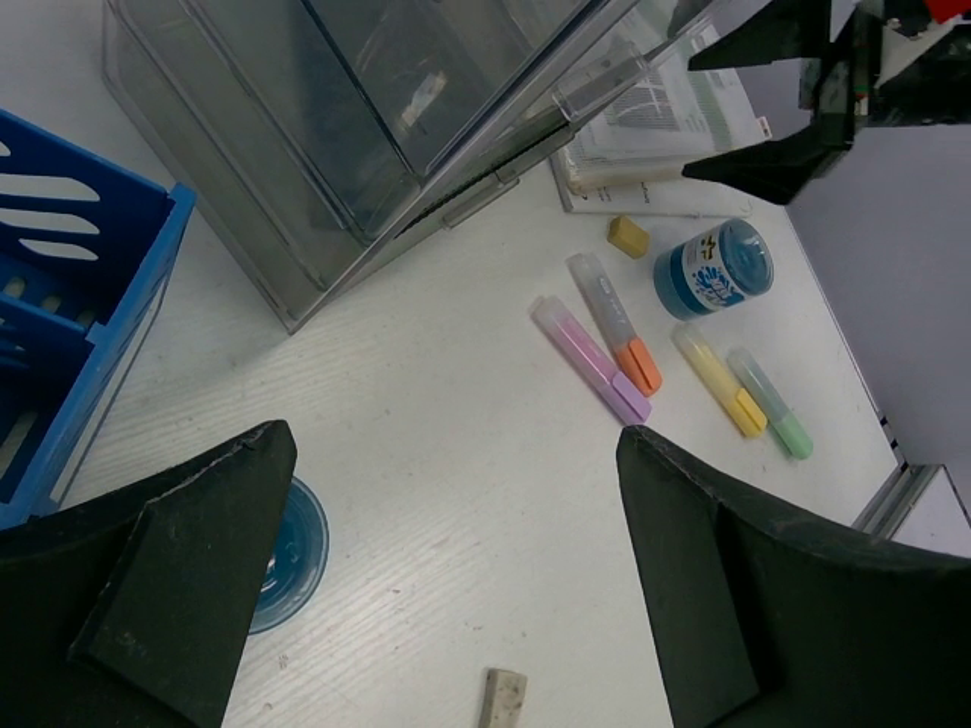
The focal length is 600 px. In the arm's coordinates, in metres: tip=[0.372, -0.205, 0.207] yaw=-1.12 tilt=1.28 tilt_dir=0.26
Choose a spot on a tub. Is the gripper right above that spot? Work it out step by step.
Tub: pixel (289, 554)
Where the gripper would land: (307, 493)
Error right in the picture: about -0.005 m
Error up in the picture: about -0.024 m
Picture right, in the arm's axes = (cos(yaw), sin(yaw)) = (cos(-1.12), sin(-1.12)) = (0.436, -0.900)
Picture up, in the arm's axes = (-sin(yaw), cos(yaw)) = (0.900, 0.436)
Move = error right * picture right + error up * picture up = -0.005 * (0.436, -0.900) + (-0.024) * (0.900, 0.436) = (-0.024, -0.006) m
New position = tip + move = (0.372, -0.205) + (-0.024, -0.006) = (0.348, -0.211) m
Length of the move = sqrt((-0.024)^2 + (-0.006)^2) = 0.025 m
Lined up (within 0.02 m)? 0.025 >= 0.02, so no
